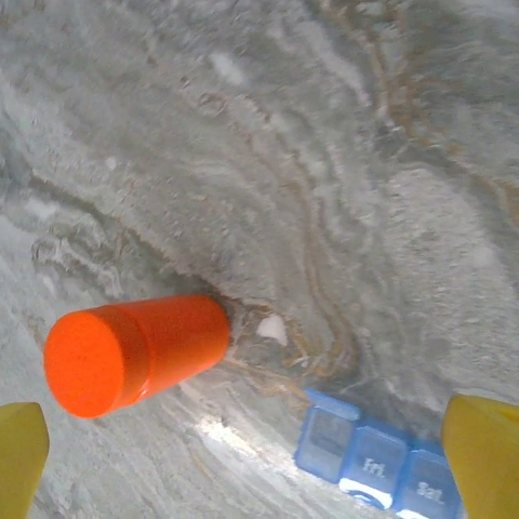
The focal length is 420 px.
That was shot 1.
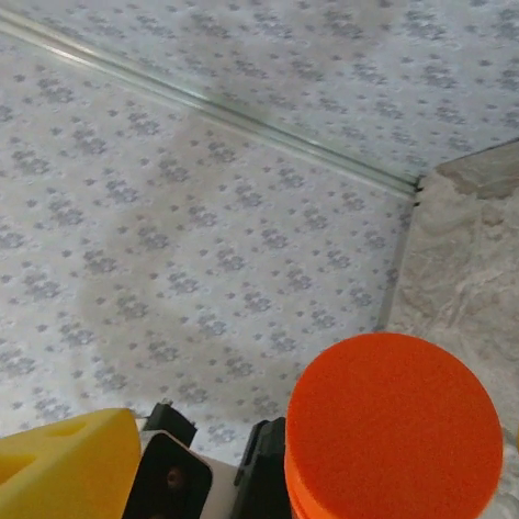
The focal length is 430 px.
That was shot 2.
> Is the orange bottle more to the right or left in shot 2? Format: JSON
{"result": "right"}
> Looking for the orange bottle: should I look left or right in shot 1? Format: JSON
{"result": "left"}
